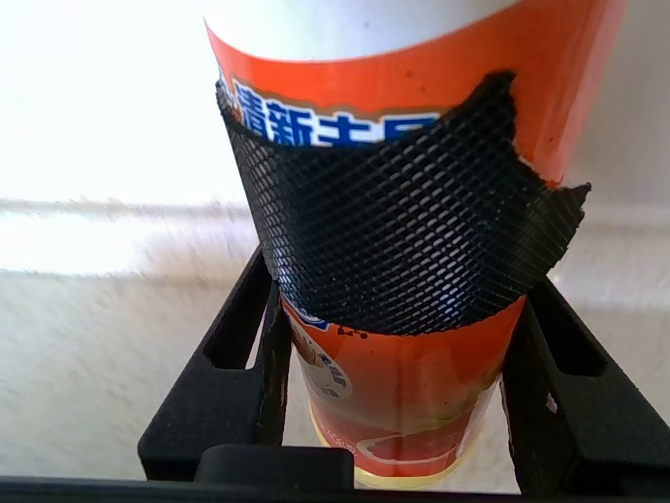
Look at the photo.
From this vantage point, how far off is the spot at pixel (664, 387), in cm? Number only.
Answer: 18.3
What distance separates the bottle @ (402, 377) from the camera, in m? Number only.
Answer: 0.089
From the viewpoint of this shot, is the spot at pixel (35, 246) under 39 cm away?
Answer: Yes
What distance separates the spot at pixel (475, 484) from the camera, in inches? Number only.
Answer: 6.7
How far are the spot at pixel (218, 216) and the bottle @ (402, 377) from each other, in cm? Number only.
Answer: 15.8
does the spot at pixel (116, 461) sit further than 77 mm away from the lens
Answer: Yes
